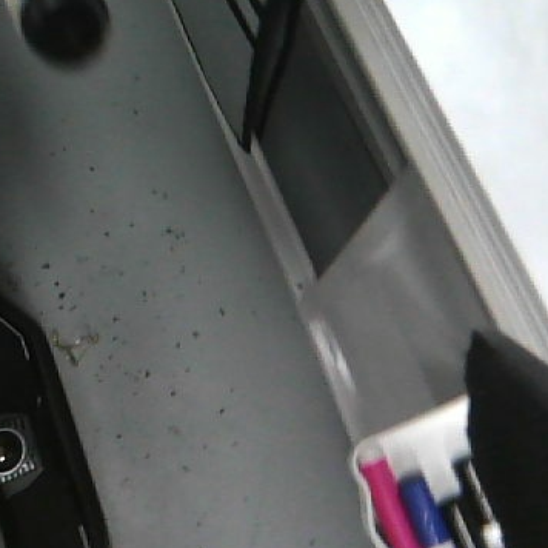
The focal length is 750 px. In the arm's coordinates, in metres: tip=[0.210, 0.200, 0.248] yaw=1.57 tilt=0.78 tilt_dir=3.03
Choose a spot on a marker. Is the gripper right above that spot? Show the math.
Marker: at (431, 531)
Going straight down, the gripper lands at: (155, 506)
Error right in the picture ≈ 0.128 m
Error up in the picture ≈ -0.027 m
Picture right, in the arm's axes = (cos(yaw), sin(yaw)) = (cos(1.57), sin(1.57)) = (0.001, 1.000)
Picture up, in the arm's axes = (-sin(yaw), cos(yaw)) = (-1.000, 0.001)
Move = error right * picture right + error up * picture up = 0.128 * (0.001, 1.000) + (-0.027) * (-1.000, 0.001) = (0.027, 0.128) m
New position = tip + move = (0.210, 0.200) + (0.027, 0.128) = (0.237, 0.328) m
Distance to move = sqrt(0.027^2 + 0.128^2) = 0.131 m
Lined up (within 0.02 m)? 0.131 >= 0.02, so no
